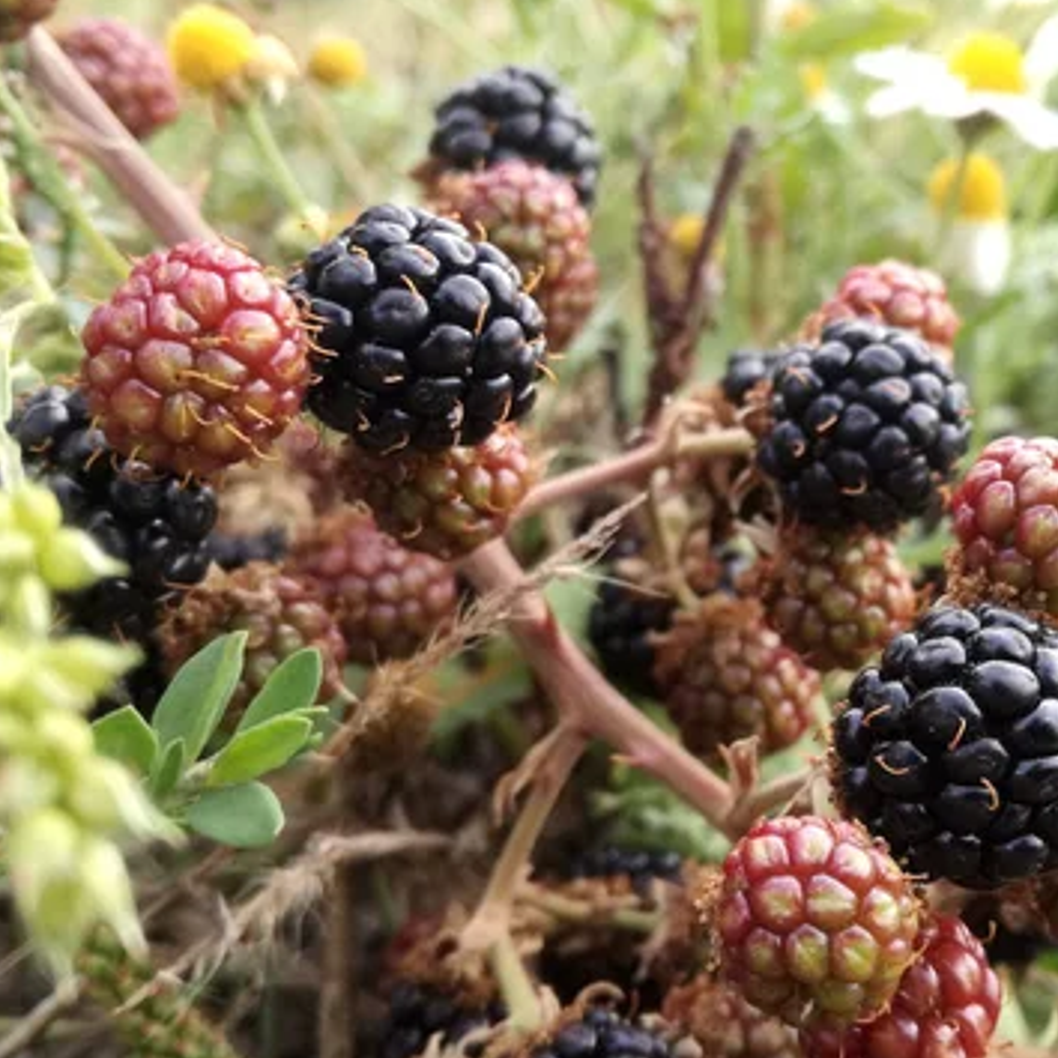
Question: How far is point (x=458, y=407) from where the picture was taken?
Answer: 15.1 cm or so.

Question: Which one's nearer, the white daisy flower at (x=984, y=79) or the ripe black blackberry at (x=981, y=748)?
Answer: The ripe black blackberry is closest.

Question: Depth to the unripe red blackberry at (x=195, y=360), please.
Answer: It's roughly 14.1 cm from the lens.

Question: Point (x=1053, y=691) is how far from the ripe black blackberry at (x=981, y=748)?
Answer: ~0.7 cm

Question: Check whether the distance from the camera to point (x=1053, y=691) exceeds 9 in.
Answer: no

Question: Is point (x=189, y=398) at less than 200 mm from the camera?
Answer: yes

